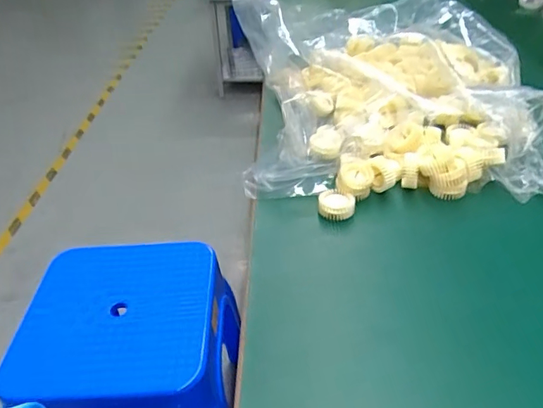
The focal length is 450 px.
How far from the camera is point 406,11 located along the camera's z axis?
77.7 cm

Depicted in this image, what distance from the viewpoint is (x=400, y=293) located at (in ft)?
1.10

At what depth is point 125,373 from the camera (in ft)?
2.00

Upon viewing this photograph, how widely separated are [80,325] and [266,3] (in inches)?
21.22

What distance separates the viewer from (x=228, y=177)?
2018mm

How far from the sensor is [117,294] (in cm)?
71.3

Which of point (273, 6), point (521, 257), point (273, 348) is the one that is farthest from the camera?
point (273, 6)

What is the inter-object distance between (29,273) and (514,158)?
1446 millimetres

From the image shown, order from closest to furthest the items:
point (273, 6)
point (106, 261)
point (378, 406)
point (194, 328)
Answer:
1. point (378, 406)
2. point (273, 6)
3. point (194, 328)
4. point (106, 261)

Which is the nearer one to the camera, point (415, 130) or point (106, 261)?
point (415, 130)

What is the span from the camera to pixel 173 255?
30.03 inches

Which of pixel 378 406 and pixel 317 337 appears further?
pixel 317 337

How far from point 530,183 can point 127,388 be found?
53.0cm

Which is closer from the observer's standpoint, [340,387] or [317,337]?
[340,387]

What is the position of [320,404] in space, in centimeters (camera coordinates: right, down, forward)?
(2.9, 11.9, 26.8)

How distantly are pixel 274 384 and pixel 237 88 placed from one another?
7.440 ft

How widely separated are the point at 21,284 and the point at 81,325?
89.0 cm

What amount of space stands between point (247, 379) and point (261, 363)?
0.045 ft

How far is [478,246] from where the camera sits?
36.6 centimetres

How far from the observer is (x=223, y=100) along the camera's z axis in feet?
7.66

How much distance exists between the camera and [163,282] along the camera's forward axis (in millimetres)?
726

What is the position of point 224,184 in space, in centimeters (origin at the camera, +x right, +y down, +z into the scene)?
(-21.0, -9.0, 203.1)

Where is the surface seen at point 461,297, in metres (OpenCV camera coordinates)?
(0.140, 0.068, 0.330)
